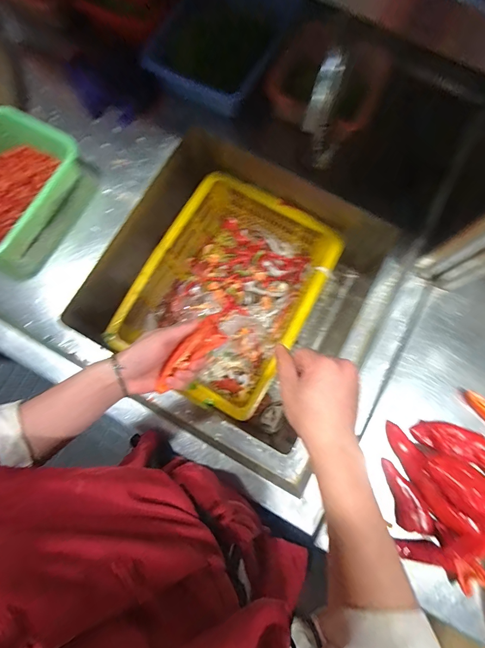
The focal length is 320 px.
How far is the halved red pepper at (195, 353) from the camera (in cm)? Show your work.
Edges: (154, 390), (221, 331)
Real span ≈ 11.7 cm
Span in the image = sqrt((221 - 154)^2 + (390 - 331)^2) = 89 px
Depth = focal length * real span / span in the image = 320 * 11.7 / 89 = 42.1 cm
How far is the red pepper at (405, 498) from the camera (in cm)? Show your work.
Edges: (383, 458), (431, 536)
Real span ≈ 14.9 cm
Span in the image = sqrt((431 - 383)^2 + (536 - 458)^2) = 92 px
Depth = focal length * real span / span in the image = 320 * 14.9 / 92 = 51.8 cm
